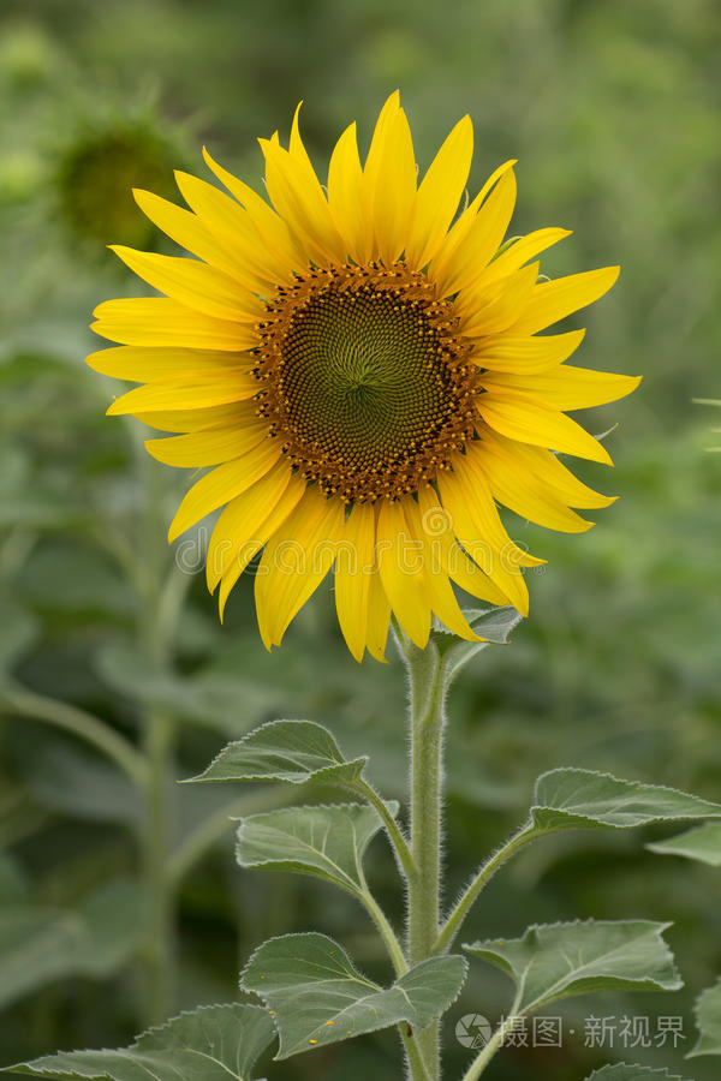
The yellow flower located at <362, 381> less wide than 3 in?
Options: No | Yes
No
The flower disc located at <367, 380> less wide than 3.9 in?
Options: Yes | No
Yes
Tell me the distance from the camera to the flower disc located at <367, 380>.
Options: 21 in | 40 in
21 in
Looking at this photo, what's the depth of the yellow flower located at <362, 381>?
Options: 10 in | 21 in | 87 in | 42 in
21 in
